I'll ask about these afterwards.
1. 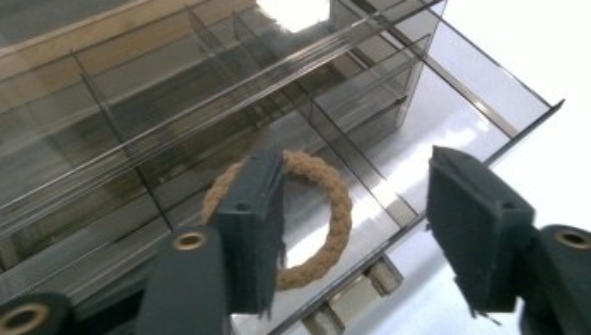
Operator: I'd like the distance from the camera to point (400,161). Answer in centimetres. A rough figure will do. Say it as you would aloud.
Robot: Twenty-four centimetres
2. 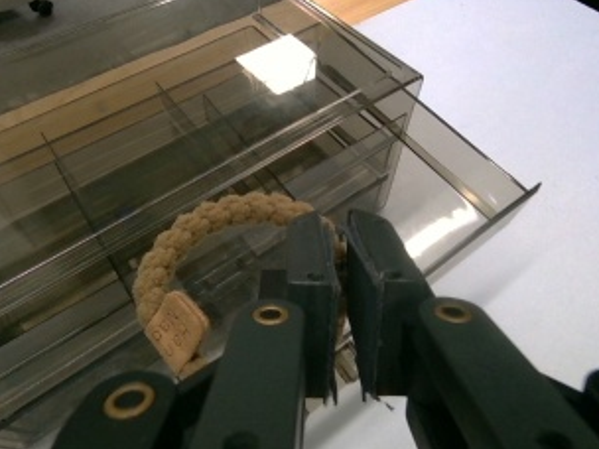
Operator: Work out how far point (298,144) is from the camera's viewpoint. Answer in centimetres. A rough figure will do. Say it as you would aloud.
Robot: Seventeen centimetres
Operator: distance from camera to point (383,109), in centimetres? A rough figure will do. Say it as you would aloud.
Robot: Twenty centimetres
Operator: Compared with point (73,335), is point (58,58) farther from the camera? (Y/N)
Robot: Y
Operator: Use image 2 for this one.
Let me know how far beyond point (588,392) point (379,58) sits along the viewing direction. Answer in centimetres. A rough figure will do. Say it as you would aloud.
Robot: Fourteen centimetres
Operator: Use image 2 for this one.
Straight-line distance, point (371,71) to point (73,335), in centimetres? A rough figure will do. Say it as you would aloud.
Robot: Seventeen centimetres
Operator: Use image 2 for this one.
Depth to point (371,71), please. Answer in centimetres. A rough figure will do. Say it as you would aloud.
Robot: Twenty centimetres
